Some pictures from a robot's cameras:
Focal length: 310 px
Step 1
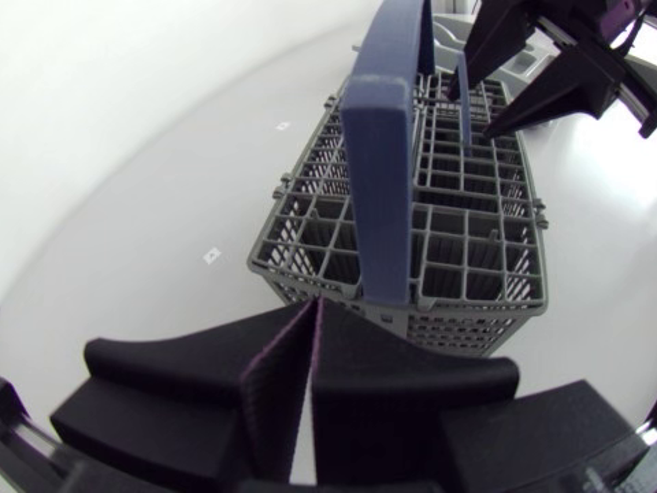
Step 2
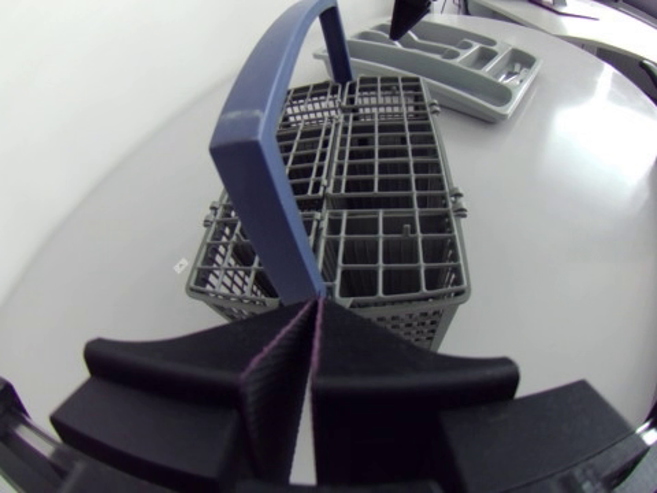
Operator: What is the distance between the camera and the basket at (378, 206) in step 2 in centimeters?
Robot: ~17.2 cm
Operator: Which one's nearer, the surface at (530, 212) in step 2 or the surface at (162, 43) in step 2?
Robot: the surface at (530, 212) in step 2
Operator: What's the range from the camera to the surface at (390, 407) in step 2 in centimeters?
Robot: ~3.9 cm
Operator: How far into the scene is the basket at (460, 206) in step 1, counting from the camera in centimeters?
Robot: ~15.5 cm
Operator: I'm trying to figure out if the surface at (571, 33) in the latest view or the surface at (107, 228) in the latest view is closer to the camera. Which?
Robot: the surface at (107, 228) in the latest view
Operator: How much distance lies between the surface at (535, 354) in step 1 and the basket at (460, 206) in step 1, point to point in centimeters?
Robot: ~15.2 cm
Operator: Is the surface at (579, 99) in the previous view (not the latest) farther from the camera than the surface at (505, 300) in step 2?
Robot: nope
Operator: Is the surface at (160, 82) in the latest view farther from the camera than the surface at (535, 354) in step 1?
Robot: yep
